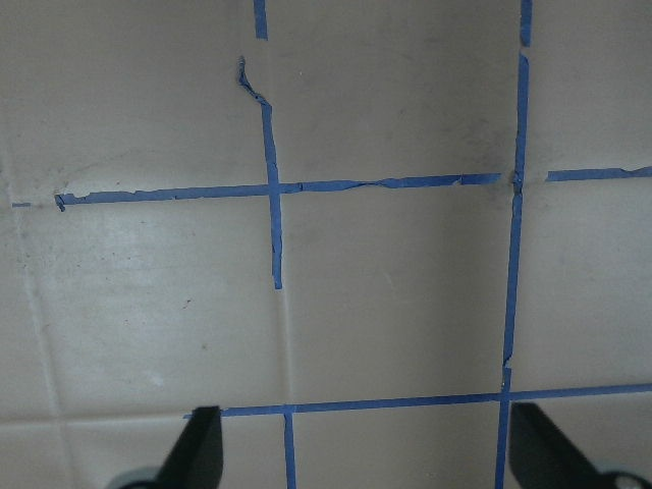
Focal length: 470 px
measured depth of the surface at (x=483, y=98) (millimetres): 438
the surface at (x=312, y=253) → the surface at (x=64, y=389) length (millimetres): 302
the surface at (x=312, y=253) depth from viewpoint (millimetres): 469
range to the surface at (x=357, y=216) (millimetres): 461
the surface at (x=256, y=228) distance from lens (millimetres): 461
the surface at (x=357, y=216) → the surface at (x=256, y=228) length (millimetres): 99
